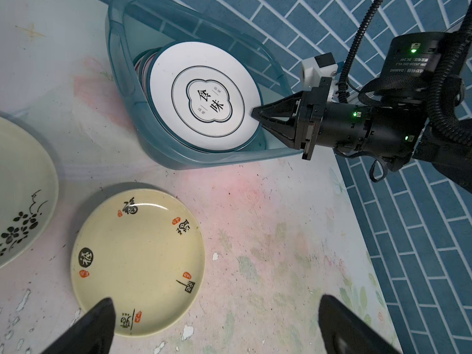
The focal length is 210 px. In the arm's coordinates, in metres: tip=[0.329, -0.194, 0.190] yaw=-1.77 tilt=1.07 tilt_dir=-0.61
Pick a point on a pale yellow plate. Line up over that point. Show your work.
Pale yellow plate: at (138, 258)
Going straight down, the gripper lands at: (119, 296)
Gap right in the picture ≈ 0.014 m
Gap up in the picture ≈ 0.037 m
Picture right, in the arm's axes = (cos(yaw), sin(yaw)) = (cos(-1.77), sin(-1.77)) = (-0.198, -0.980)
Picture up, in the arm's axes = (-sin(yaw), cos(yaw)) = (0.980, -0.198)
Move = gap right × picture right + gap up × picture up = 0.014 × (-0.198, -0.980) + 0.037 × (0.980, -0.198) = (0.033, -0.021) m
Goal = tip + move = (0.329, -0.194) + (0.033, -0.021) = (0.362, -0.215) m
Length of the move = √(0.033² + (-0.021)²) = 0.039 m
Lined up before the move (within 0.02 m)? 0.039 ≥ 0.02, so no
